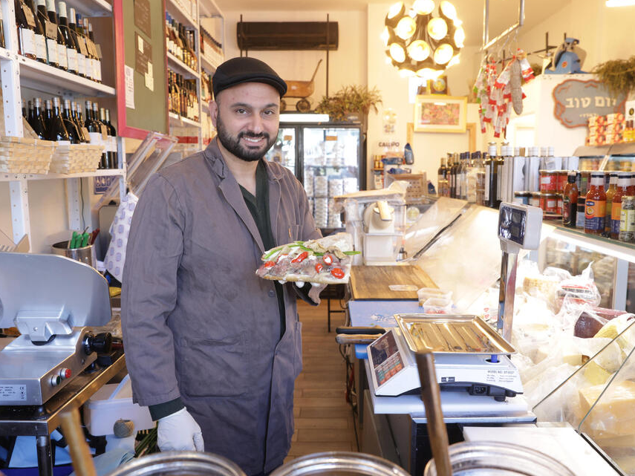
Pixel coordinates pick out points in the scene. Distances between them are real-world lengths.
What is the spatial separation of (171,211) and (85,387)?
2.24ft

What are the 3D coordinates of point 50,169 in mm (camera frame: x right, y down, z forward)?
(-1221, -313, 2499)

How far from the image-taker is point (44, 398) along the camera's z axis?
160cm

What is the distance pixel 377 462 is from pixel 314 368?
4.10 metres

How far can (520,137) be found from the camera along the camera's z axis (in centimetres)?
955

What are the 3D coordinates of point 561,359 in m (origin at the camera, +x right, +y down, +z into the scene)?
(0.77, 0.38, 1.66)

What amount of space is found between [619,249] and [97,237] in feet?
10.2

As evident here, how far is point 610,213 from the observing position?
1827 millimetres

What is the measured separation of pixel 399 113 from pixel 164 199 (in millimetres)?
7223

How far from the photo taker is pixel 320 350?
506 centimetres

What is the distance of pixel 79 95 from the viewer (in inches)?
135

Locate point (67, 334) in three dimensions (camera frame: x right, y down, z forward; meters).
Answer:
(-0.82, 0.32, 1.78)

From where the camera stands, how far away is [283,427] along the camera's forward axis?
1854 mm

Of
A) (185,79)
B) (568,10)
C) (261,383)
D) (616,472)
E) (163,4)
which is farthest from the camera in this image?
(568,10)

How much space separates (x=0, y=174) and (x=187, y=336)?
3.38ft

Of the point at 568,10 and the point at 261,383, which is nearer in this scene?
the point at 261,383

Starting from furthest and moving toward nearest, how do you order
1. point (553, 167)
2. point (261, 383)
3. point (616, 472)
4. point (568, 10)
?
point (568, 10)
point (553, 167)
point (261, 383)
point (616, 472)

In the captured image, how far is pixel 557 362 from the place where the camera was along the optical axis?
1662mm

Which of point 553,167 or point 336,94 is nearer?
point 553,167

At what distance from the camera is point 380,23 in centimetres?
827

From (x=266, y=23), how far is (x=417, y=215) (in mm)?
5060

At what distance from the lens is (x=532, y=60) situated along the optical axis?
9.98 m

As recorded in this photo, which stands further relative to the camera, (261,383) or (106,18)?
(106,18)
